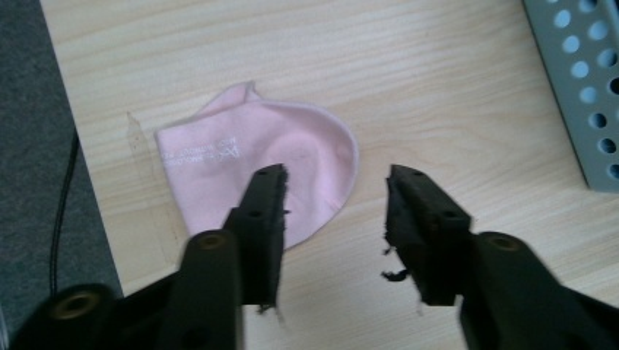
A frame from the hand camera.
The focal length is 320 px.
depth of pixel [402, 69] (inches): 7.6
closer to viewer pixel [418, 210] vs pixel [356, 38]: pixel [418, 210]
which nearer pixel [38, 282] or pixel [91, 164]: pixel [91, 164]
